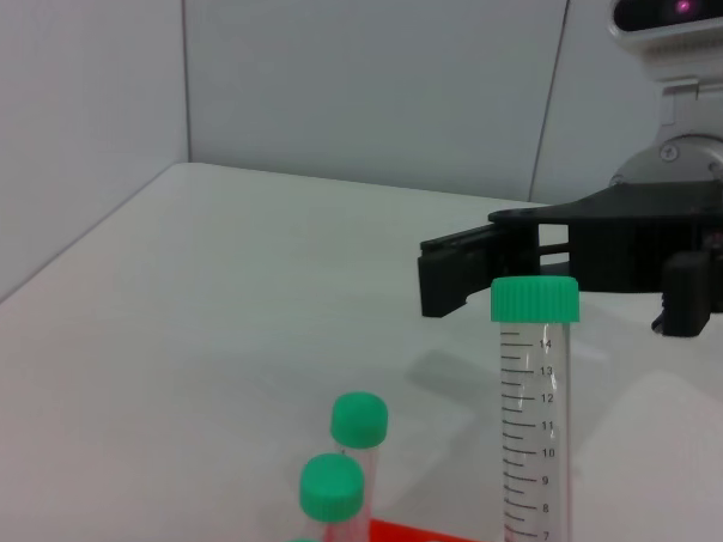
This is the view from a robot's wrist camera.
Query: Which one's nearer, the spot at pixel (624, 475) or the spot at pixel (275, 318)?
Result: the spot at pixel (624, 475)
Query: Kindly provide the distance between the spot at pixel (575, 408) and the spot at pixel (175, 165). (in millimetres)
Result: approx. 510 millimetres
Query: Depth reading at the spot at pixel (278, 474)? (in millimetres)
Result: approx. 402 millimetres
Query: Depth reading at the spot at pixel (375, 139)? (in millimetres)
Result: approx. 795 millimetres
